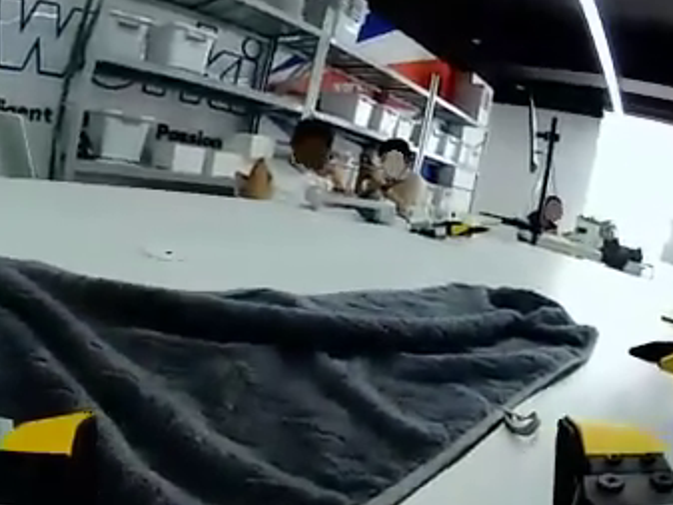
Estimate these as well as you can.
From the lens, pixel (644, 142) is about 4.73 meters away.
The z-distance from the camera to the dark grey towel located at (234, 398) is 0.23 meters.
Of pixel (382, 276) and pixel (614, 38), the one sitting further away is pixel (614, 38).
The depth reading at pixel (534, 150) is 2.08 meters.
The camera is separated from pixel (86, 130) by 2.10 meters.
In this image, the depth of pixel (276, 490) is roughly 0.16 meters.
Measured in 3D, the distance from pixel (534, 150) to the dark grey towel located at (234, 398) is 2.27 meters.
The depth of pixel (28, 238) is 0.43 meters.
